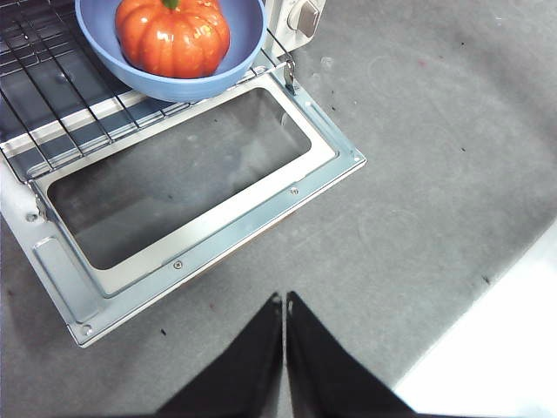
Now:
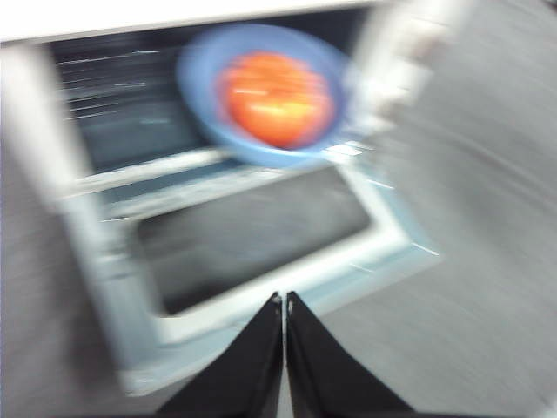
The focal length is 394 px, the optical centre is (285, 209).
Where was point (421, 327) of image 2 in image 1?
[360, 232]
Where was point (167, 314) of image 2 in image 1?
[108, 266]
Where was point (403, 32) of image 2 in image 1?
out of view
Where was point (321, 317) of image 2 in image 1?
[263, 240]
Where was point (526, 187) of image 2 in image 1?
[453, 80]
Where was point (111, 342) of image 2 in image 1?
[56, 302]
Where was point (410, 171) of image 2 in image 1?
[336, 82]
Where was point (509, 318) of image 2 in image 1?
[442, 208]
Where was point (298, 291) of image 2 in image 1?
[238, 220]
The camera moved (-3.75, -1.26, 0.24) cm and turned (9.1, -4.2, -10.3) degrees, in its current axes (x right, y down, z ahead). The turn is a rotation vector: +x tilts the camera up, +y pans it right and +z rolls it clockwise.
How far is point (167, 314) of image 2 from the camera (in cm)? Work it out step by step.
Match in image 1: (108, 266)
Lens distortion: small
Without the rotation = (108, 266) rotated by (-9.1, 4.2, 10.3) degrees = (124, 298)
Parallax in x = 124 − 167 = -43 px
Pixels from centre = 124 − 285 = -161 px
Depth = (focal length × move right − pixels from centre × move ahead) ÷ parallax = (394 × (-3.75) − (-161) × 0.24) ÷ (-43) = (-1477.5 − (-38.64)) ÷ (-43) = -1438.86 ÷ (-43) = 33.5 cm
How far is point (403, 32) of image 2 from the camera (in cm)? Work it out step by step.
Match in image 1: out of view, so can't triangulate
Depth ≈ 33.5 cm
